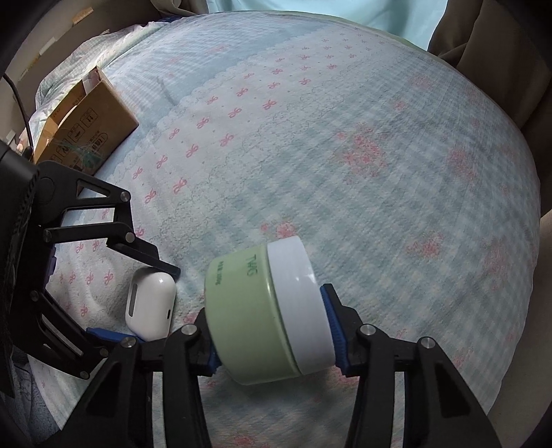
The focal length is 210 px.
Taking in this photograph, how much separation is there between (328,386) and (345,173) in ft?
0.507

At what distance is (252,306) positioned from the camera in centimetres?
7.1

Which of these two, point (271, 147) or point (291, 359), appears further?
point (271, 147)

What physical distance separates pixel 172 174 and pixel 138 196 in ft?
0.150

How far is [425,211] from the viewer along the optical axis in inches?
5.28

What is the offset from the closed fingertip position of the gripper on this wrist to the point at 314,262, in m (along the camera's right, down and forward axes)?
(0.024, -0.020, 0.008)

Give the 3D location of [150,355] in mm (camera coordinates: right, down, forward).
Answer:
(-50, 47, 63)

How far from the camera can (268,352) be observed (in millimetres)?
68

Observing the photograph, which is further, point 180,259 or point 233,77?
point 233,77

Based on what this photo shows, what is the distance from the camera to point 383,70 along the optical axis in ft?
0.651

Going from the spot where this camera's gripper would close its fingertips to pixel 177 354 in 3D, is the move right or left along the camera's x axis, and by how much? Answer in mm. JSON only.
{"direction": "left", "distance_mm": 36}

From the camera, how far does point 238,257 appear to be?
88 millimetres

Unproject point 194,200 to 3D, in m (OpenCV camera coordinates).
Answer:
(-0.069, -0.030, 0.167)

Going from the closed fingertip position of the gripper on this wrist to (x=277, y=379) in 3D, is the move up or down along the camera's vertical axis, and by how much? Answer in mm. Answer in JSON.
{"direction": "down", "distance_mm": 24}

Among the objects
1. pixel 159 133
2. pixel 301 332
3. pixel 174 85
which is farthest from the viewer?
pixel 174 85

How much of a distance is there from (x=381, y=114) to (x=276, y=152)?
4.72 inches

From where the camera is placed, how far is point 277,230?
148mm

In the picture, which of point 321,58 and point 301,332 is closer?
point 301,332

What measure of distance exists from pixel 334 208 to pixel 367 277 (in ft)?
0.175

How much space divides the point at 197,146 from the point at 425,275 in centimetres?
22.7

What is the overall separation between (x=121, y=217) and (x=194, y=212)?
0.201 ft

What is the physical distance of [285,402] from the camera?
10.8 centimetres

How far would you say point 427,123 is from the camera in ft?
0.533

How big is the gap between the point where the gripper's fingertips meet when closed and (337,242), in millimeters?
52

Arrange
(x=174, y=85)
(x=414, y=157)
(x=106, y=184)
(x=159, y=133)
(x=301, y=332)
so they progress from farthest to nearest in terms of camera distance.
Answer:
(x=174, y=85) → (x=159, y=133) → (x=414, y=157) → (x=106, y=184) → (x=301, y=332)

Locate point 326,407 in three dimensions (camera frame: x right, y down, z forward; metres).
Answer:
(0.033, 0.113, 0.102)

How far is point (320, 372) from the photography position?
0.112 meters
